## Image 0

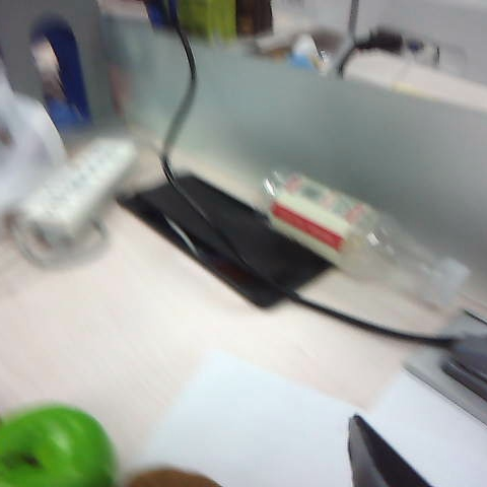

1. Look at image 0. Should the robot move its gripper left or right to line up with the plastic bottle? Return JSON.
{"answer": "right"}
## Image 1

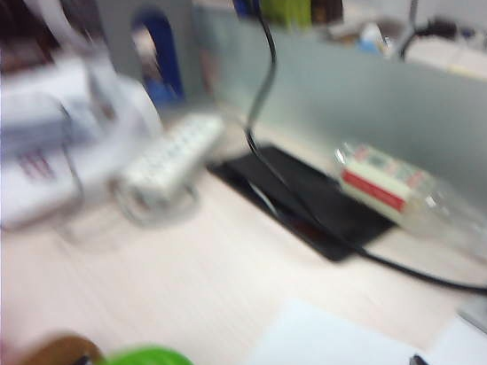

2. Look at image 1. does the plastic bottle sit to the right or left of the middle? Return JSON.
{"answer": "right"}
